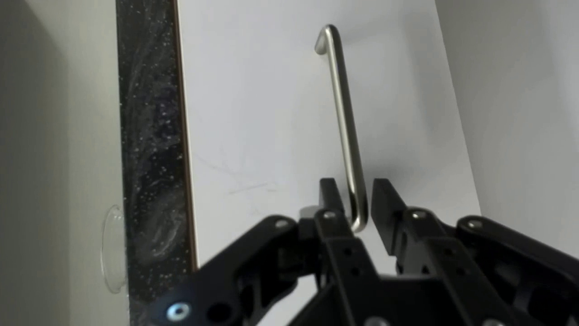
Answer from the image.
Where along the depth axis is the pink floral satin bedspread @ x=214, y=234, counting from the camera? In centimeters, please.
Can't see any pink floral satin bedspread
